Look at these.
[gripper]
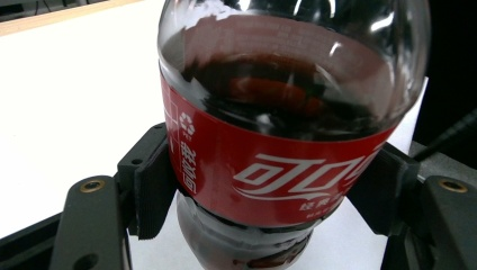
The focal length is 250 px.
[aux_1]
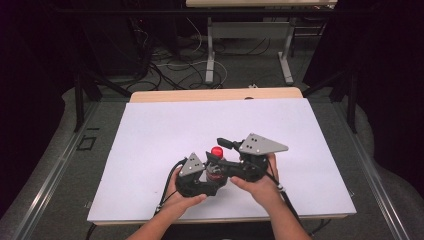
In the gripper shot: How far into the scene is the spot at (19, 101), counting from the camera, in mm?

I'd say 248 millimeters.

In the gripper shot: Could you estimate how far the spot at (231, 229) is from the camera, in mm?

About 75 millimeters.

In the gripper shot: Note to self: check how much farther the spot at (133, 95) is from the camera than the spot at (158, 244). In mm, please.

109 millimeters.

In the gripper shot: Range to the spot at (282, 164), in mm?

Around 54 millimeters.

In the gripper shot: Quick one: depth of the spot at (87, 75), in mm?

I'd say 294 millimeters.

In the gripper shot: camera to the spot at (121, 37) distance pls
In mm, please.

The spot at (121, 37) sits about 367 millimeters away.

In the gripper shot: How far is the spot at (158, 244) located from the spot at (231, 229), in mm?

118 millimeters or so.

